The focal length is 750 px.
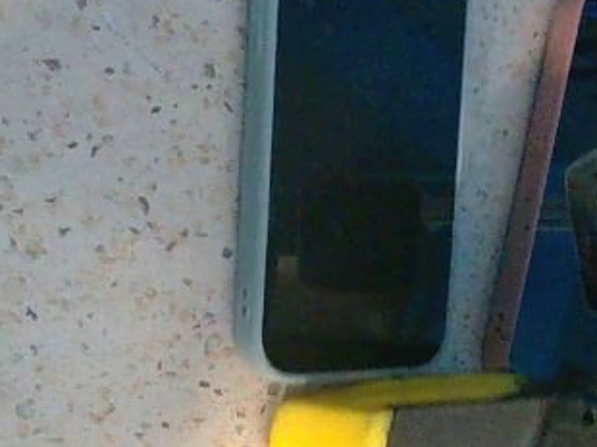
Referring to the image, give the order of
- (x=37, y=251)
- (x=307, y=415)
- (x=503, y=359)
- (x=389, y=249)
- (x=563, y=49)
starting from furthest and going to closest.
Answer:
(x=563, y=49), (x=503, y=359), (x=389, y=249), (x=307, y=415), (x=37, y=251)

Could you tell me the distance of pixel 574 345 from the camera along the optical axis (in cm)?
27.3

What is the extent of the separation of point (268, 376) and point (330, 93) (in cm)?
7.5

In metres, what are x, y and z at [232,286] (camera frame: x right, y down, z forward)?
(-0.017, 0.016, 0.191)

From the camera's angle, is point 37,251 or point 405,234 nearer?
point 37,251

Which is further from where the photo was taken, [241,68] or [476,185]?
[476,185]

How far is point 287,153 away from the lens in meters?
0.191

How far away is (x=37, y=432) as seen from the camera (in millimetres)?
158

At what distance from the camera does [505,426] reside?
0.530 feet

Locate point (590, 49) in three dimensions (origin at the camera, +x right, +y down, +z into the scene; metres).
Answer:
(0.105, -0.062, 0.278)

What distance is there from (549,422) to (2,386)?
0.387 ft

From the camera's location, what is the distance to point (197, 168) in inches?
7.32

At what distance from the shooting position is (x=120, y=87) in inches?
6.84

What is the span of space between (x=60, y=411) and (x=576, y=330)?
0.629 feet

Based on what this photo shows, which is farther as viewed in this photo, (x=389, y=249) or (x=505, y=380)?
(x=389, y=249)

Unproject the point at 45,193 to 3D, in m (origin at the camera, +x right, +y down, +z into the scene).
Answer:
(-0.054, -0.006, 0.162)

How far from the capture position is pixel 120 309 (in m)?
0.172

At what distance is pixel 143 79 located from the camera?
17.8cm

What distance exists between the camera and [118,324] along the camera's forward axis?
17.1cm

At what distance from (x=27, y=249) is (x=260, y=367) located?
2.52 inches

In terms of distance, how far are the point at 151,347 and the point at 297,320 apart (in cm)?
3.8

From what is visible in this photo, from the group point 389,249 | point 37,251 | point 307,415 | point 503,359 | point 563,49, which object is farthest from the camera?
point 563,49
